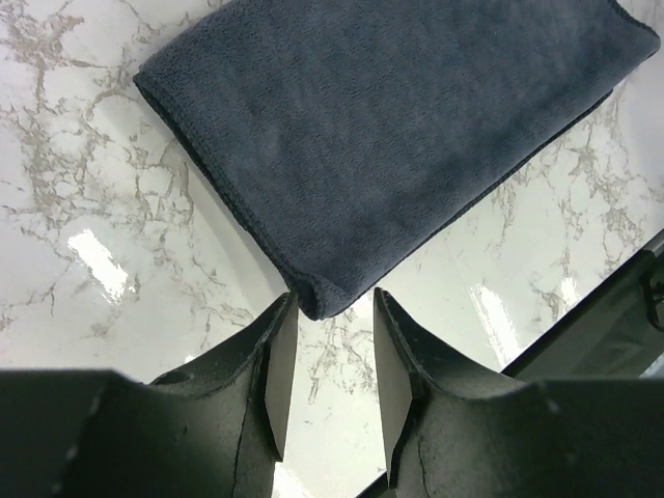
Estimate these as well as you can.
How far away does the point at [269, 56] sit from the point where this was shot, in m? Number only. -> 0.211
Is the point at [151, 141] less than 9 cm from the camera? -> No.
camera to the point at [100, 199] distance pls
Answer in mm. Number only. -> 202
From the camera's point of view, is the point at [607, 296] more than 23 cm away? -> Yes.
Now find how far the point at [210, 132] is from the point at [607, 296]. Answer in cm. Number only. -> 37.0
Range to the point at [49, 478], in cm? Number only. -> 2.9
